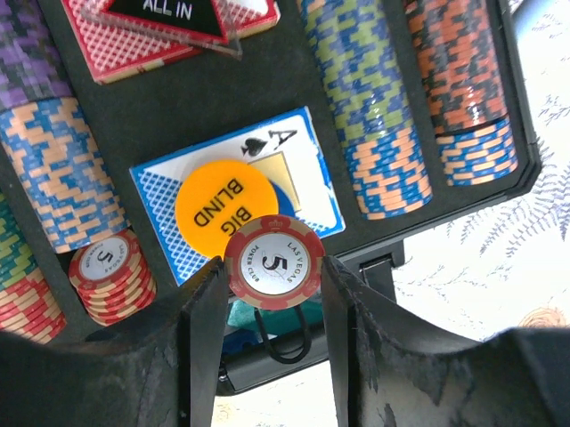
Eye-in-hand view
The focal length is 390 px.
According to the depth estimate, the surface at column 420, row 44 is nineteen centimetres from the camera.
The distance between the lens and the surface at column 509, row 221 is twenty-eight centimetres.
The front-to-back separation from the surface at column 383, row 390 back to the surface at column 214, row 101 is thirteen centimetres.
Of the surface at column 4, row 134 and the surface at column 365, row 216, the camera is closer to the surface at column 4, row 134.
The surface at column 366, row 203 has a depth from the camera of twenty centimetres.
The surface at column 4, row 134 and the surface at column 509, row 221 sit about thirty-one centimetres from each other.
